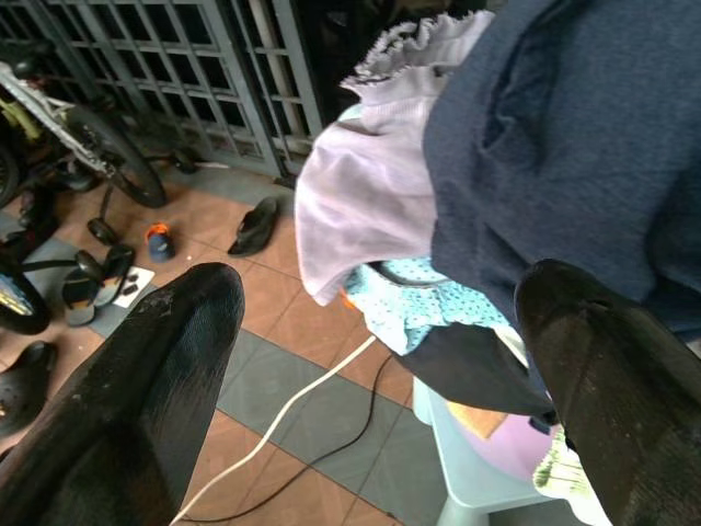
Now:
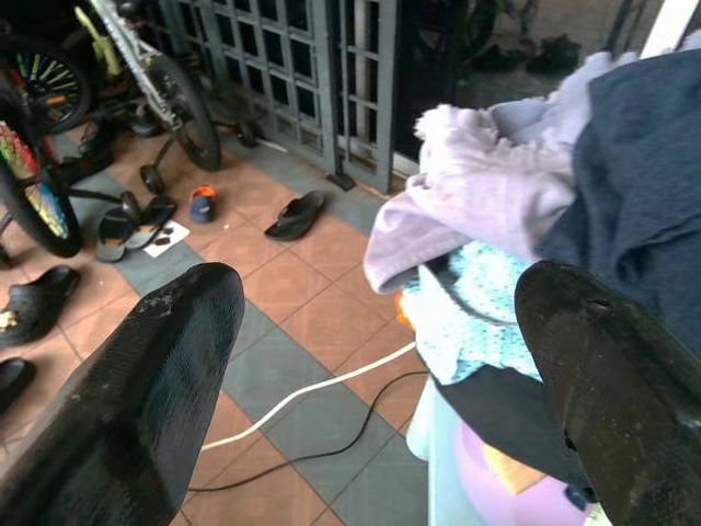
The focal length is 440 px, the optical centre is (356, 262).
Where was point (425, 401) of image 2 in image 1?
hidden
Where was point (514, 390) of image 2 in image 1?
[463, 343]
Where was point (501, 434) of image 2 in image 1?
[459, 387]
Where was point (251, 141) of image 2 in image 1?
[190, 167]
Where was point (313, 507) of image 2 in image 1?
[343, 501]
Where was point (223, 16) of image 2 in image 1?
[126, 51]
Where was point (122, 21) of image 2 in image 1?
[23, 83]
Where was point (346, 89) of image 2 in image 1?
[266, 91]
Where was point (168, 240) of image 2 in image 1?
[135, 287]
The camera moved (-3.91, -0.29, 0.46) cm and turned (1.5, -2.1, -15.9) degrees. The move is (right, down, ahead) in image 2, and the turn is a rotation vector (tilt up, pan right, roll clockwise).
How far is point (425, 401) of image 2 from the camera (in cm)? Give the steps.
Same point in image 1: hidden, so can't triangulate
Depth by eye ≈ 77.4 cm
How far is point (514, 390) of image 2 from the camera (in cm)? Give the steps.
Same point in image 1: (463, 343)
Lens distortion: small
With the camera's turn undone = (463, 343) rotated by (-1.5, 2.1, 15.9) degrees = (452, 384)
Shift in x = 452 − 514 = -62 px
Pixels from centre = 452 − 356 = 96 px
Depth = (focal length × move right − pixels from centre × move ahead) ÷ shift = (440 × (-3.91) − 96 × 0.46) ÷ (-62) = (-1720.4 − 44.16) ÷ (-62) = -1764.56 ÷ (-62) = 28.5 cm
